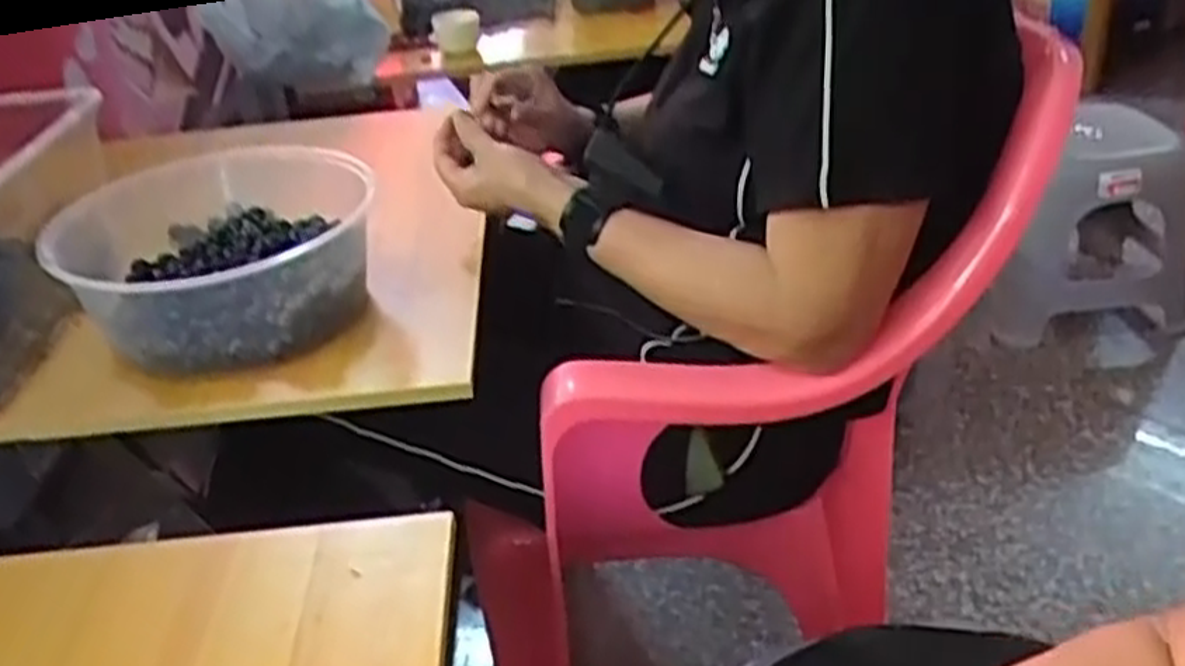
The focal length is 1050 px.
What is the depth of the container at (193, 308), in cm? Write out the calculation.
Edge pixels: (35, 252), (375, 197)
Physical size ≈ 27.7 cm
Size in the image = √((375 - 35)² + (252 - 197)²) = 344 px
Depth = focal length · physical size / size in the image = 1050 · 27.7 / 344 = 84.5 cm
